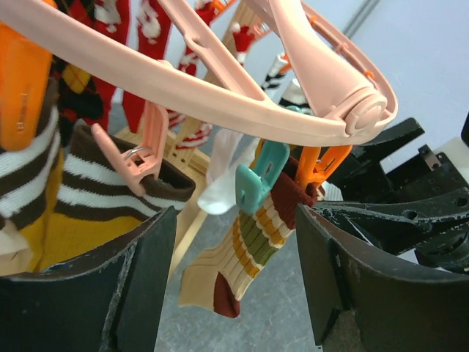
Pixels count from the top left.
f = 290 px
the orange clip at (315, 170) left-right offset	Right: 5.8 cm
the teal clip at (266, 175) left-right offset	Right: 1.9 cm
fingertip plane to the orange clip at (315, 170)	5.7 cm
